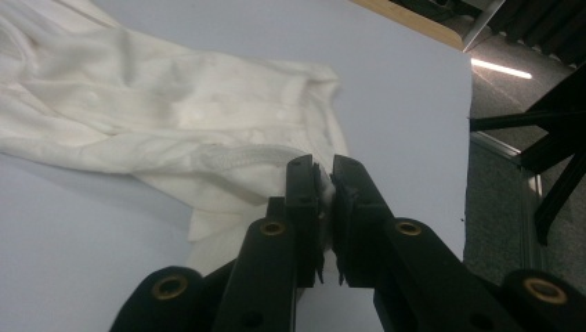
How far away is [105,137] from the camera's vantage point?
18.9 centimetres

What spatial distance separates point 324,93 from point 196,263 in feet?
0.57

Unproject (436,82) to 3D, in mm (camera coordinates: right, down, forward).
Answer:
(155, -90, 323)

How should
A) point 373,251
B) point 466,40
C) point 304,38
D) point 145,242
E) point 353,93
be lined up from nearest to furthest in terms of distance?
point 373,251 < point 145,242 < point 353,93 < point 304,38 < point 466,40

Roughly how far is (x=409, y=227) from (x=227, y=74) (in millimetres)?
214

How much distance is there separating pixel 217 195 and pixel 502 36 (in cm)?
224.3

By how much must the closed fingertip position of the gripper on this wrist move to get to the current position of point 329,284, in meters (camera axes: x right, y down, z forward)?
(0.013, 0.064, 0.067)

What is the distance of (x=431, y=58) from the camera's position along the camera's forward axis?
34.7 cm

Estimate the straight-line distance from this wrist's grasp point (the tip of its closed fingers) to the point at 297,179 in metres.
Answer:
0.02

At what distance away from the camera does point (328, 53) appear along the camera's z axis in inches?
12.06

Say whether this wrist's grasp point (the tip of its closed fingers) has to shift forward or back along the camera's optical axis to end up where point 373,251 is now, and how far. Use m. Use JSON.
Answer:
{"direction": "back", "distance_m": 0.035}

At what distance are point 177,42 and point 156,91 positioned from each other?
7.4 cm

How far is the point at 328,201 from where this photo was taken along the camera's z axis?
9.4 cm

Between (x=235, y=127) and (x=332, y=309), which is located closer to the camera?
(x=332, y=309)

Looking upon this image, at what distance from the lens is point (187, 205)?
185 millimetres

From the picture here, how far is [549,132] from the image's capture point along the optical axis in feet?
3.72

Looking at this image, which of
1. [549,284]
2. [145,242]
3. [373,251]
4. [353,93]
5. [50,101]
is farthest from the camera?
[353,93]

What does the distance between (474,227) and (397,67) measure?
912mm

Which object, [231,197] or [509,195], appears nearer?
[231,197]

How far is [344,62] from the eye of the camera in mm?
304

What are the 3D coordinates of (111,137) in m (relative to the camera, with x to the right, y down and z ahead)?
(-0.113, -0.017, 0.186)

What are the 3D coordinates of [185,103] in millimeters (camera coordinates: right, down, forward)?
(-77, -45, 216)

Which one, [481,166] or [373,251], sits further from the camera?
[481,166]

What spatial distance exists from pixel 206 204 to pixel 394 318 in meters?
0.14

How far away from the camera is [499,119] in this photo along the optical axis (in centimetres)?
115.5

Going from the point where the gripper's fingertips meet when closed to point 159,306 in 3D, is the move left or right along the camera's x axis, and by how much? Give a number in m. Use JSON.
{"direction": "left", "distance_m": 0.032}

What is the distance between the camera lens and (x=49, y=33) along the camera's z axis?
0.728 ft
